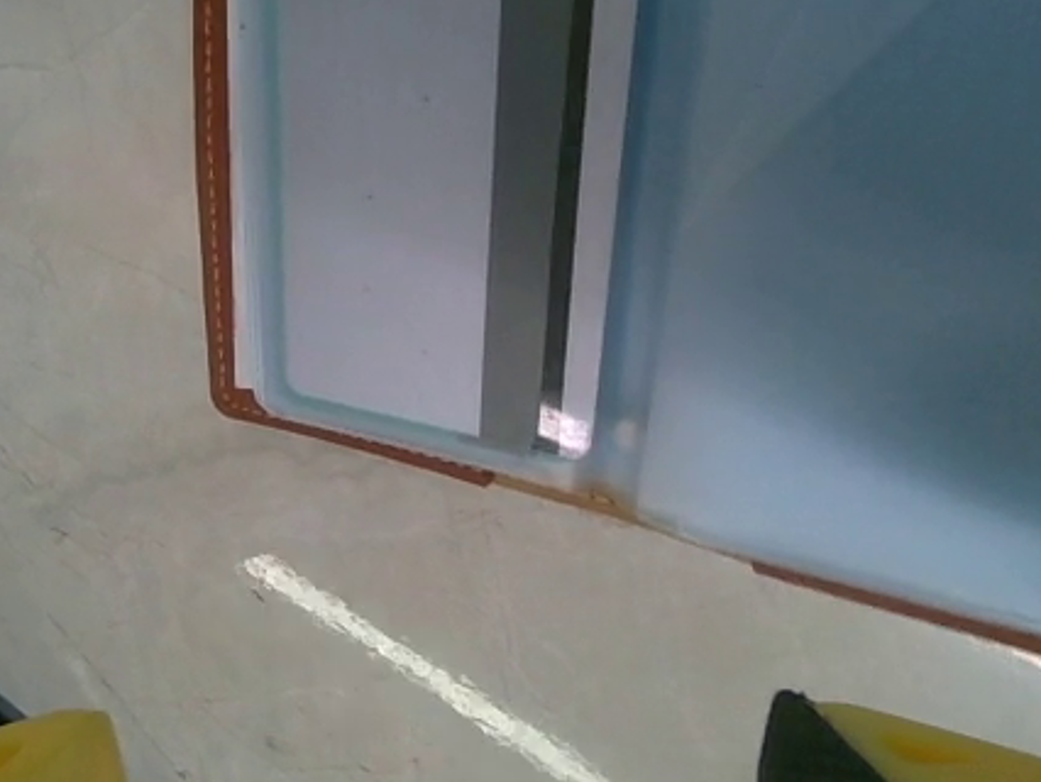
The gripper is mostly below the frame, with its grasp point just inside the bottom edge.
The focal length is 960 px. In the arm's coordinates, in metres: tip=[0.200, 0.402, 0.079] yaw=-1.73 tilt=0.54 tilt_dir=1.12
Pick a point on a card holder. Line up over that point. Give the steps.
Card holder: at (726, 221)
Going straight down, the gripper lands at: (640, 527)
Offset right in the image ≈ 0.010 m
Offset up in the image ≈ 0.046 m
Image right, in the arm's axes = (cos(yaw), sin(yaw)) = (cos(-1.73), sin(-1.73)) = (-0.159, -0.987)
Image up, in the arm's axes = (-sin(yaw), cos(yaw)) = (0.987, -0.159)
Move = offset right * image right + offset up * image up = 0.010 * (-0.159, -0.987) + 0.046 * (0.987, -0.159) = (0.044, -0.017) m
New position = tip + move = (0.200, 0.402) + (0.044, -0.017) = (0.244, 0.385) m
Distance to move = sqrt(0.044^2 + (-0.017)^2) = 0.047 m
Lined up before the move (within 0.02 m)? 0.047 >= 0.02, so no
